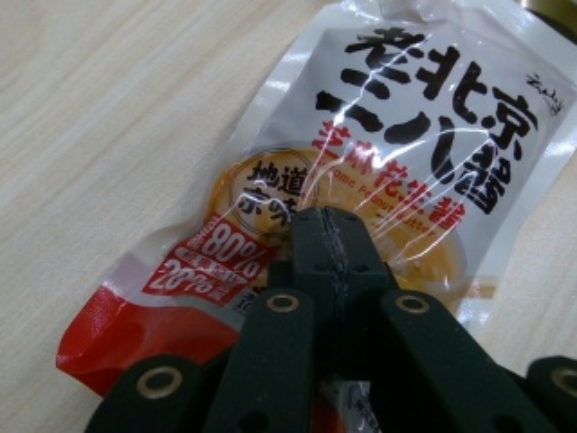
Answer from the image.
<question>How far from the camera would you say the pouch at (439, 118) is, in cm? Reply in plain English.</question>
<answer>Along the camera's viewing axis, the pouch at (439, 118) is 10.7 cm out.</answer>
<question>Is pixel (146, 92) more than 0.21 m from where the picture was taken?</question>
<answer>No.</answer>
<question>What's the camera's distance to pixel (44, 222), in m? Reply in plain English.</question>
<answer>Pixel (44, 222) sits 0.113 m from the camera.</answer>
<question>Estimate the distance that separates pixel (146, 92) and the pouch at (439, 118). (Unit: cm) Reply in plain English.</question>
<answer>Measured point to point, pixel (146, 92) and the pouch at (439, 118) are 9.0 cm apart.</answer>
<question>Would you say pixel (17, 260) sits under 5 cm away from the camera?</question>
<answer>No.</answer>
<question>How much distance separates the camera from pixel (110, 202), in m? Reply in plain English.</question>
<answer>Pixel (110, 202) is at a depth of 0.116 m.</answer>
